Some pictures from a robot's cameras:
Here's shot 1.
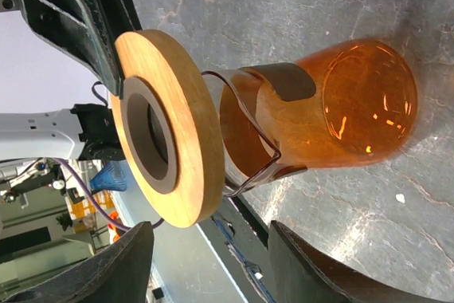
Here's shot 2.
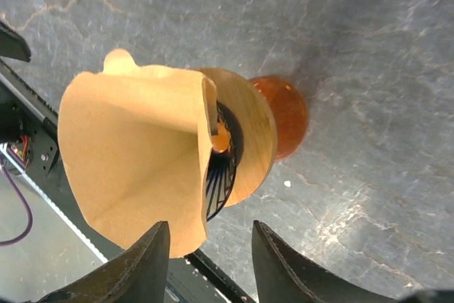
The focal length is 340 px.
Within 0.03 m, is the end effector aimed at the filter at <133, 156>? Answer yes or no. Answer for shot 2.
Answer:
No.
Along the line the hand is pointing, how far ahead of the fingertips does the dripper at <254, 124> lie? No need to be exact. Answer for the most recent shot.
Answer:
~0.09 m.
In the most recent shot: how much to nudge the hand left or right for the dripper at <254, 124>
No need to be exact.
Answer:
0.03 m to the right.
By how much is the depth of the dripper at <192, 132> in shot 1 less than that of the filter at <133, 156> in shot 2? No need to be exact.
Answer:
0.08 m.
